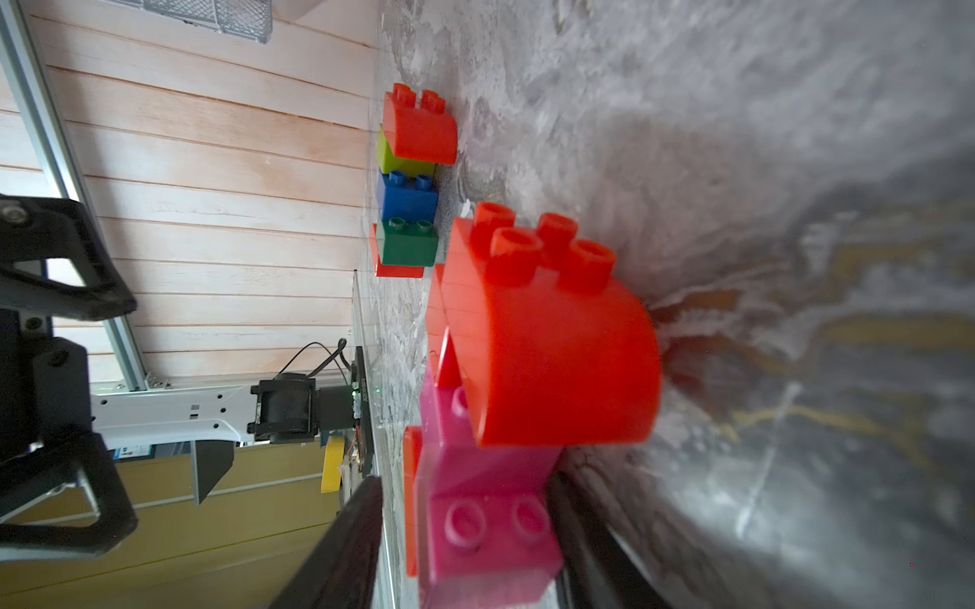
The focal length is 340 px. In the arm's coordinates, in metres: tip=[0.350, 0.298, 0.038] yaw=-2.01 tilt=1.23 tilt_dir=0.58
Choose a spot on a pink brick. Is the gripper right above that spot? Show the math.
Pink brick: pixel (486, 521)
Going straight down, the gripper lands at: (544, 479)
Error right in the picture ≈ 0.021 m (measured parallel to the ground, though from here the point appears left of the landing spot)
Error up in the picture ≈ 0.004 m
Picture right, in the arm's axes = (cos(yaw), sin(yaw)) = (cos(-2.01), sin(-2.01)) = (-0.425, -0.905)
Picture up, in the arm's axes = (-sin(yaw), cos(yaw)) = (0.905, -0.425)
Move = error right × picture right + error up × picture up = 0.021 × (-0.425, -0.905) + 0.004 × (0.905, -0.425) = (-0.005, -0.021) m
Target = tip + move = (0.350, 0.298) + (-0.005, -0.021) = (0.345, 0.277) m
Length of the move = √((-0.005)² + (-0.021)²) = 0.022 m
Lined up (within 0.02 m)? 0.022 ≥ 0.02, so no
